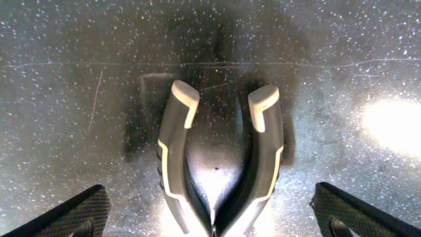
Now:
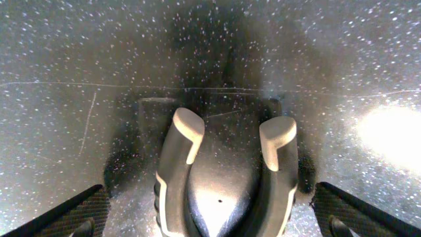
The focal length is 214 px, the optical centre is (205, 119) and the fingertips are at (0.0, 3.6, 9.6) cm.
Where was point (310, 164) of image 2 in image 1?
[295, 131]
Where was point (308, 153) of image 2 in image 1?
[293, 121]
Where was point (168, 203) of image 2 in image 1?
[169, 165]
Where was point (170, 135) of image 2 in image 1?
[169, 104]
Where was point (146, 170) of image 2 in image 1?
[149, 141]
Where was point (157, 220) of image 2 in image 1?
[160, 184]
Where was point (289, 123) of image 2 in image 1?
[272, 88]
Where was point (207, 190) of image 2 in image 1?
[204, 158]
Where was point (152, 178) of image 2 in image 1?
[155, 148]
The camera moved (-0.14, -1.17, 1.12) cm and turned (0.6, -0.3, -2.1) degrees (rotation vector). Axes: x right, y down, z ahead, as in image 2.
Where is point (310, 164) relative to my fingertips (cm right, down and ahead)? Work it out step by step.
In image 1: (295, 131)
Lens distortion: small
Without the rotation = (295, 131) rotated by (-0.6, 0.3, 2.1) degrees = (296, 137)
Disparity in y = 137 - 164 = -27 px
Pixels from centre = 137 - 119 = 18 px
Depth = (focal length * move down - pixels from centre * move ahead) / disparity = (214 * (-1.17) - 18 * 1.12) / (-27) = (-250.38 - 20.16) / (-27) = -270.54 / (-27) = 10.0 cm
Right of the camera = (x - centre x) * depth / focal length = (310 - 205) * 10.0 / 214 = 4.9 cm
Down from the camera = (y - centre y) * depth / focal length = (164 - 119) * 10.0 / 214 = 2.1 cm
Offset = (right, down, depth) - fingertips = (4.9, 2.1, 10.0) - (0.0, 3.6, 9.6) = (4.9, -1.5, 0.4) cm
Would the fingertips close on that exact spot? maybe
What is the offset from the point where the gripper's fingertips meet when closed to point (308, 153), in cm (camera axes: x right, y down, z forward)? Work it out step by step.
In image 1: (293, 121)
Lens distortion: small
Without the rotation = (293, 121) rotated by (-0.6, 0.3, 2.1) degrees = (294, 126)
Disparity in y = 126 - 153 = -27 px
Pixels from centre = 126 - 119 = 7 px
Depth = (focal length * move down - pixels from centre * move ahead) / disparity = (214 * (-1.17) - 7 * 1.12) / (-27) = (-250.38 - 7.84) / (-27) = -258.22 / (-27) = 9.6 cm
Right of the camera = (x - centre x) * depth / focal length = (308 - 205) * 9.6 / 214 = 4.6 cm
Down from the camera = (y - centre y) * depth / focal length = (153 - 119) * 9.6 / 214 = 1.5 cm
Offset = (right, down, depth) - fingertips = (4.6, 1.5, 9.6) - (0.0, 3.6, 9.6) = (4.6, -2.1, 0.0) cm
Would the fingertips close on that exact spot? maybe
